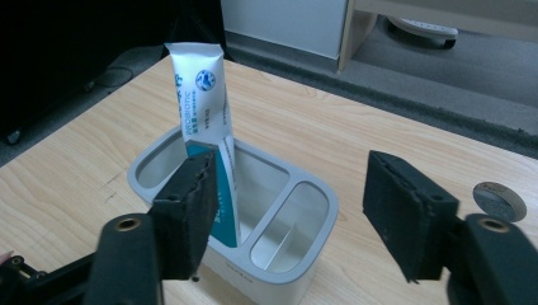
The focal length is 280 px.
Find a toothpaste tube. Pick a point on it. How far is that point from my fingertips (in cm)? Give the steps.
Where the fingertips would meet: pixel (290, 168), depth ~ 11.2 cm
Toothpaste tube: pixel (197, 57), depth ~ 17.0 cm
Ahead = object depth - fingertip depth = 17.0 - 11.2 = 5.8 cm
Right of the fingertips ~ -5.3 cm
Down from the fingertips ~ -6.5 cm
Total distance = sqrt(ahead**2 + right**2 + down**2) = sqrt(5.8**2 + (-5.3)**2 + (-6.5)**2) = 10.2 cm
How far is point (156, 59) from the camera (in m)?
1.667
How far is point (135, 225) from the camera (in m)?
0.063
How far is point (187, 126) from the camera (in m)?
0.184
